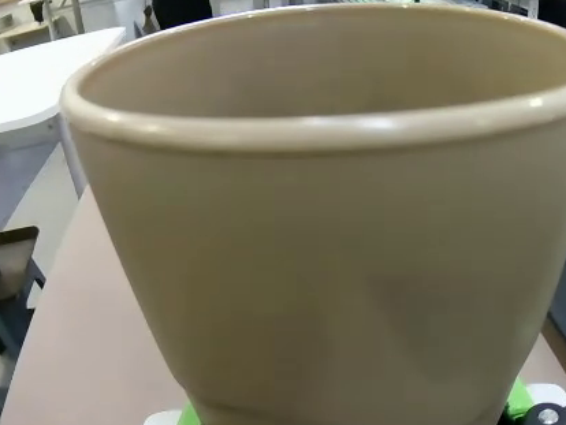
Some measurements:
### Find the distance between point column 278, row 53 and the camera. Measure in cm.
The camera is 10.9cm from point column 278, row 53.

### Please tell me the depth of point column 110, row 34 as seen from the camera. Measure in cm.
Looks like 108.1cm.

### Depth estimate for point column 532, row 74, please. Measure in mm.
That's 82mm.

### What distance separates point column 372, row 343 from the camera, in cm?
Depth: 5.7cm.

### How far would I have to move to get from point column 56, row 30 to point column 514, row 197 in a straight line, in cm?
I'd say 380.4cm.

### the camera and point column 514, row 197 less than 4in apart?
Yes

